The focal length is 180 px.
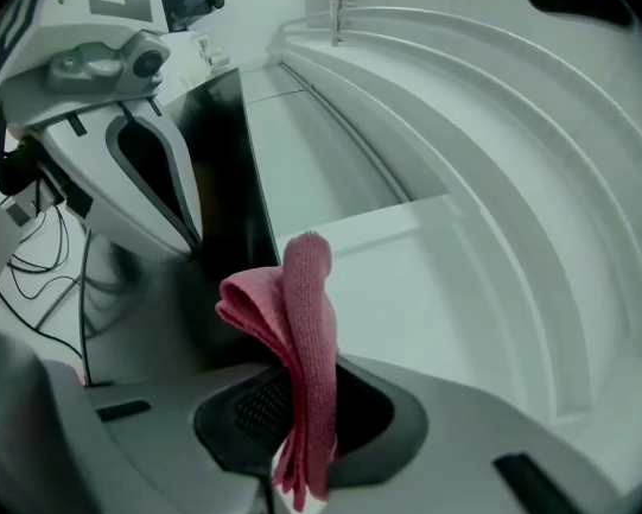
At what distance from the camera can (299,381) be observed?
77 mm

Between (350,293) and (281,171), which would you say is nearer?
(350,293)

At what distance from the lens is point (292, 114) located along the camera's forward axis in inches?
46.51

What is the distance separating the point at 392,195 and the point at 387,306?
570 millimetres

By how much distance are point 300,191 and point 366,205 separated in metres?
0.31

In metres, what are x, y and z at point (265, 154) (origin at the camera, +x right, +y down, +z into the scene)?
(-0.329, -0.620, 0.976)

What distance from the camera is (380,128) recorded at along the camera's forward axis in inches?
31.21

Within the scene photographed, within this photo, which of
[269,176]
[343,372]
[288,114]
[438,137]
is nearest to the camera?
[343,372]

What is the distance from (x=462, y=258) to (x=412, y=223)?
0.19m

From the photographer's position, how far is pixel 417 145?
0.64 metres

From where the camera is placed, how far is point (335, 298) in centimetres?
43.5

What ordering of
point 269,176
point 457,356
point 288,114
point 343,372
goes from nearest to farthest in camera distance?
point 343,372, point 457,356, point 269,176, point 288,114

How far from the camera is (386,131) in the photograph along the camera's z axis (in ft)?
2.50

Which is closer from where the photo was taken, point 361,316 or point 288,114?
point 361,316

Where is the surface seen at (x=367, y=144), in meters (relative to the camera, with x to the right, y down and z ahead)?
(0.268, -0.646, 0.927)

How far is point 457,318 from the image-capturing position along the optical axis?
411 mm

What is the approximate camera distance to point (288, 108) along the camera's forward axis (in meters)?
1.24

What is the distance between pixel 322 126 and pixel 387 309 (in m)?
1.21

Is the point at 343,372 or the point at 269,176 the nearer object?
the point at 343,372

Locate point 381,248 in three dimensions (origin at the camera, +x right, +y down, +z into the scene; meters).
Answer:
(0.169, -0.024, 0.489)

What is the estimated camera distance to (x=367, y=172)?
2.808 ft

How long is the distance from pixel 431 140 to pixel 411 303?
763mm

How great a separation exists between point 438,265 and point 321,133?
1041 millimetres
